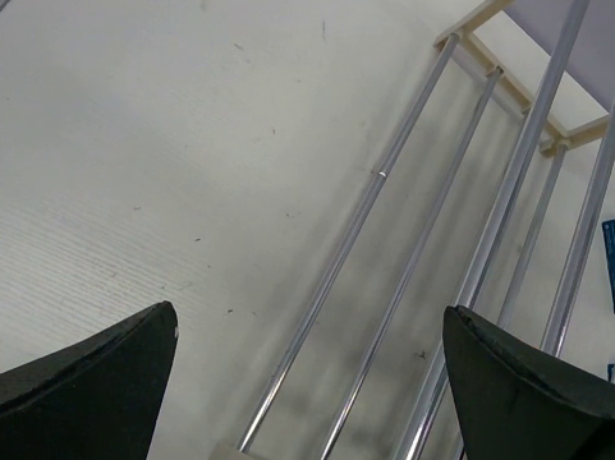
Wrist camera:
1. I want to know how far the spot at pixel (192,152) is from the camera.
0.378 meters
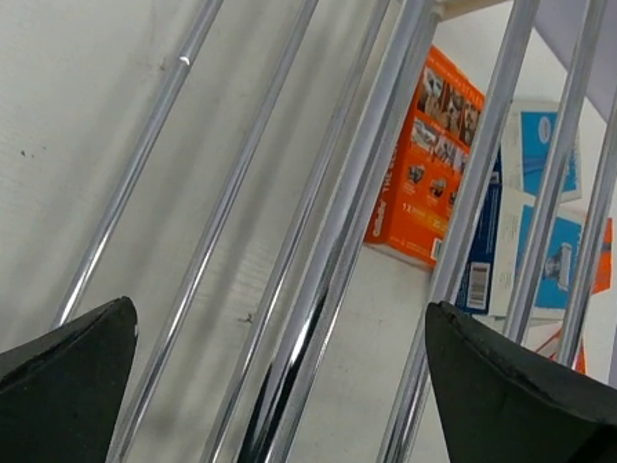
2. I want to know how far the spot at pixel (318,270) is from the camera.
0.176 meters
